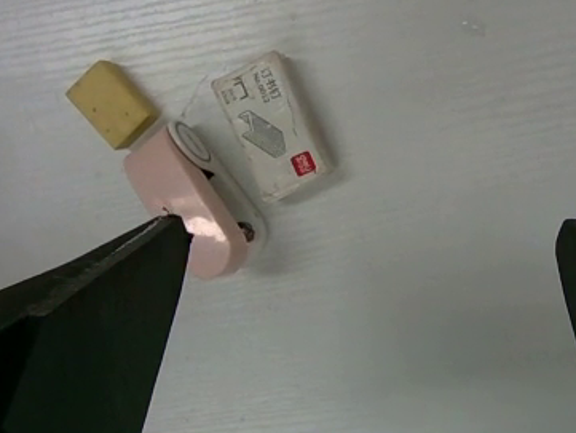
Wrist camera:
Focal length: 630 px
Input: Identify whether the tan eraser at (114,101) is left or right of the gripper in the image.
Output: left
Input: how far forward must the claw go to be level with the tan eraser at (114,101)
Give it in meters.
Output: 0.102 m
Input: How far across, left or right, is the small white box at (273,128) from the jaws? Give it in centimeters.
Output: left by 3.8 cm
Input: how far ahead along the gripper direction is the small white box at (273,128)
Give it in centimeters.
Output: 8.8 cm
